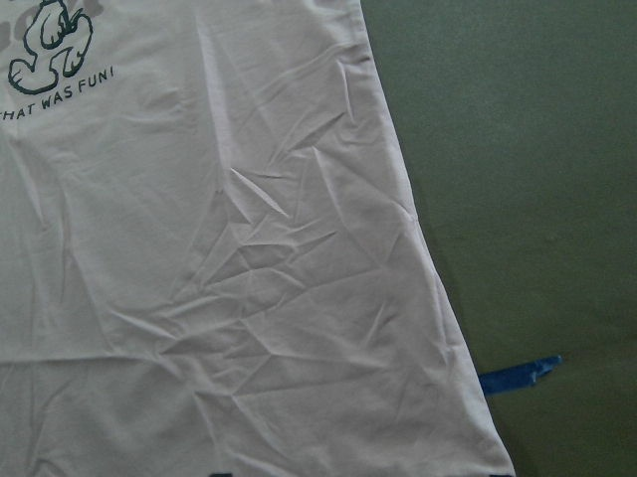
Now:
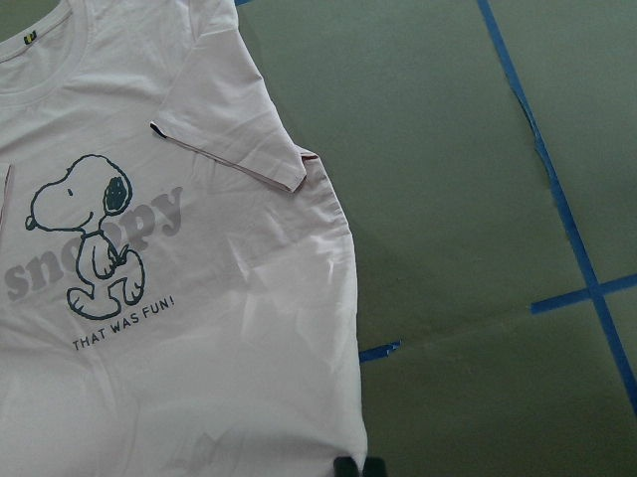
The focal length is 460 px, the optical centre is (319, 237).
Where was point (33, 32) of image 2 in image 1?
out of view
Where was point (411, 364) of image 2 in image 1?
[585, 403]
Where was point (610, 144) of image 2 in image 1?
out of view
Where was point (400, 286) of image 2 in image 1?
[551, 253]
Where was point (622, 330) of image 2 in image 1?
out of view
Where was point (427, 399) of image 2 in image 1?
out of view
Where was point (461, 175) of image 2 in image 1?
out of view
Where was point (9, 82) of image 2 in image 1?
out of view
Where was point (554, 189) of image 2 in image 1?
out of view
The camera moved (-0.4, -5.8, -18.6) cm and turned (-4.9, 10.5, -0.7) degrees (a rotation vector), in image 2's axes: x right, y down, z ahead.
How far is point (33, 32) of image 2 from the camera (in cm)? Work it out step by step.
Match in image 1: out of view, so can't triangulate
Depth by eye: about 52.9 cm
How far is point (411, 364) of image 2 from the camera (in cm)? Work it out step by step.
Match in image 1: (585, 403)
Lens distortion: small
Without the rotation = (585, 403) rotated by (4.9, -10.5, 0.7) degrees = (476, 351)
Disparity in x = 476 - 411 = 65 px
Pixels from centre = 476 - 319 = 157 px
Depth = (focal length * move right - pixels from centre * move ahead) / disparity = (460 * (-0.4) - 157 * (-18.6)) / 65 = (-184 - (-2920.2)) / 65 = 2736.2 / 65 = 42.1 cm
